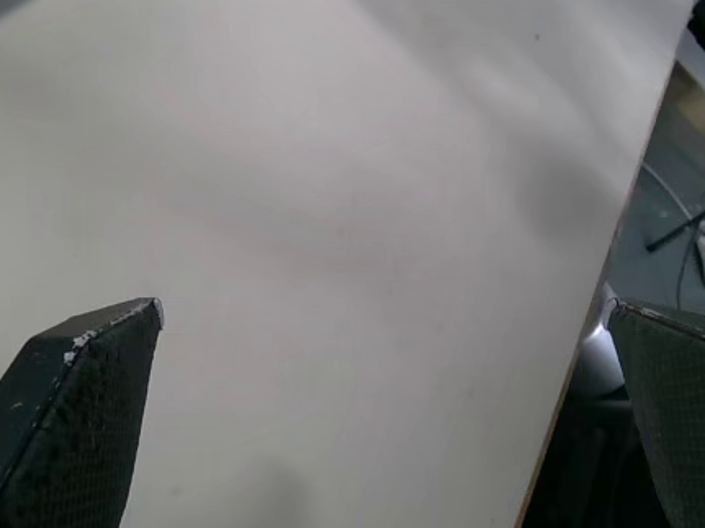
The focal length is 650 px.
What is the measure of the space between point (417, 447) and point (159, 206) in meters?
0.08

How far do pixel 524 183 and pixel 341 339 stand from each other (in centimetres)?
10.5

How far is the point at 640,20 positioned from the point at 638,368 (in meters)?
0.32

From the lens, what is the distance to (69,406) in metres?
0.07

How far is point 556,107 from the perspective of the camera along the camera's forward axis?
0.26 metres

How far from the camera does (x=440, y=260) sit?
0.19 m

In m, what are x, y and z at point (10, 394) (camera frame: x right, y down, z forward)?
(-0.035, 0.014, 0.065)

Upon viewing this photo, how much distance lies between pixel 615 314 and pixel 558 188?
14.0cm

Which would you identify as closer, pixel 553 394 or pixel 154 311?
pixel 154 311

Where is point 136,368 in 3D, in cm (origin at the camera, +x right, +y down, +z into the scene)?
(-3.0, 1.5, 8.9)

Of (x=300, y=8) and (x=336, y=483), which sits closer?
(x=336, y=483)

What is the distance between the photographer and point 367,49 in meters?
0.22

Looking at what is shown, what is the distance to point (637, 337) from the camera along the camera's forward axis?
0.10 metres

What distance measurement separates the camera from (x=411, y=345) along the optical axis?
0.544 ft

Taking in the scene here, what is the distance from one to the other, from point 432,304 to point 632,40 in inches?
9.40

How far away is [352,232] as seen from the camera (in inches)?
6.83

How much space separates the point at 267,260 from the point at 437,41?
0.13 meters

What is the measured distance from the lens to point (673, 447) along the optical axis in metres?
0.08

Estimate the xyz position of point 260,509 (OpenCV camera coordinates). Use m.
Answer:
(-0.018, 0.048, 0.126)

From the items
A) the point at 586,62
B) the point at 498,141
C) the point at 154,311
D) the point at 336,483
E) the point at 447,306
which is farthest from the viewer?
the point at 586,62

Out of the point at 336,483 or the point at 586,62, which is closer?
the point at 336,483

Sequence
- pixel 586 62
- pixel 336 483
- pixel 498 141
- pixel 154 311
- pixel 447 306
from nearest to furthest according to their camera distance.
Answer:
pixel 154 311
pixel 336 483
pixel 447 306
pixel 498 141
pixel 586 62

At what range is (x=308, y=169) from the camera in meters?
0.18
